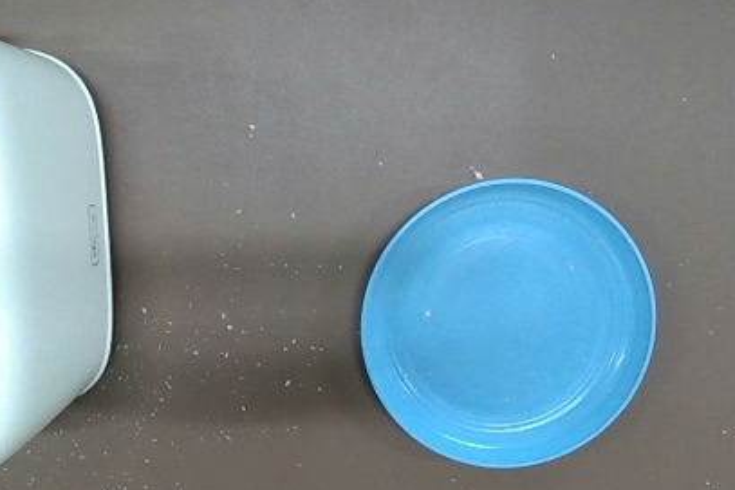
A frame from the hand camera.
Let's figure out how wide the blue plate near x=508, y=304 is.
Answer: The estimated width of the blue plate near x=508, y=304 is 0.199 meters.
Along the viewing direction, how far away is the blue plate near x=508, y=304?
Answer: Relative to the camera, the blue plate near x=508, y=304 sits at a depth of 0.483 meters.
